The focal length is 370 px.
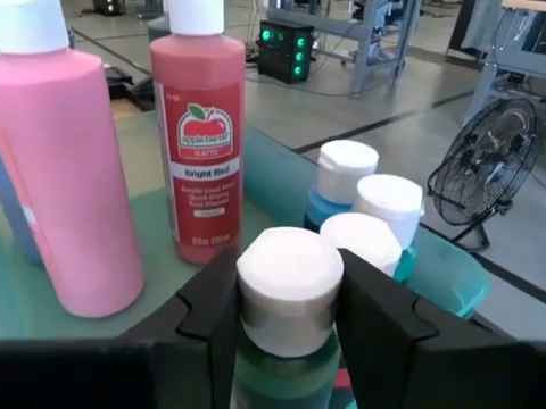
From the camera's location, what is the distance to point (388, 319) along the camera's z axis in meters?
0.070

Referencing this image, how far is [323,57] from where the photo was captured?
3.805 meters

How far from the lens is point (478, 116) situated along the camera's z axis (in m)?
1.713

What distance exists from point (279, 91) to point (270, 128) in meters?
0.805

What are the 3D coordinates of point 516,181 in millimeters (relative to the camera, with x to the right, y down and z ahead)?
(905, -87, 1408)

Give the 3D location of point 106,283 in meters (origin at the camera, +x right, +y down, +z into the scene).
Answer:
(-0.089, 0.042, 0.193)

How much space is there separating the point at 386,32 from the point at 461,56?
1895 millimetres

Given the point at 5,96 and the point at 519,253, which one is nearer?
the point at 5,96

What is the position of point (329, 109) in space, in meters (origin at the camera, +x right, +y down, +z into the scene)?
(0.433, -0.736, 2.882)

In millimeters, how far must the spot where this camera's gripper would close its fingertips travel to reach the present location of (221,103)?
108

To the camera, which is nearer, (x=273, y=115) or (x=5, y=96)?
(x=5, y=96)

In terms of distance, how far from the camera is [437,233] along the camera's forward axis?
64.19 inches

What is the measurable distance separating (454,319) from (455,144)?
1.920 m

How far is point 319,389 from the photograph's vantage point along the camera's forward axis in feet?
0.310

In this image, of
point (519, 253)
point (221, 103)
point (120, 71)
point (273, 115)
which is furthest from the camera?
point (273, 115)

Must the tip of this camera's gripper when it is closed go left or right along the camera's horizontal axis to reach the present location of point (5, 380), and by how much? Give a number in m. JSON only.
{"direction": "left", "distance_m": 0.030}

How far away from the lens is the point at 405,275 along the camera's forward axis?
0.158 metres

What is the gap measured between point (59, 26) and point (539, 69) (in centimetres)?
286.8

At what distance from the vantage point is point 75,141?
0.481ft

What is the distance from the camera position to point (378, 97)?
10.486 ft

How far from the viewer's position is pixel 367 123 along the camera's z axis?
2704mm

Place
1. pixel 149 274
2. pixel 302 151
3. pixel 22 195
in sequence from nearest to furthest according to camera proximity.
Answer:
1. pixel 22 195
2. pixel 149 274
3. pixel 302 151

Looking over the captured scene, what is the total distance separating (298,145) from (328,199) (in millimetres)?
2187

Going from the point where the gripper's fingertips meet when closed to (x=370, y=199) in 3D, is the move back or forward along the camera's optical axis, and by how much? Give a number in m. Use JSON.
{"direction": "forward", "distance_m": 0.030}

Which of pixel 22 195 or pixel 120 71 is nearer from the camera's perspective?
pixel 22 195

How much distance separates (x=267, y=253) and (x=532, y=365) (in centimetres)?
6.1

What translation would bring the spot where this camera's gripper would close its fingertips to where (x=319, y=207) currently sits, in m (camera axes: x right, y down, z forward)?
(0.017, -0.016, 0.067)
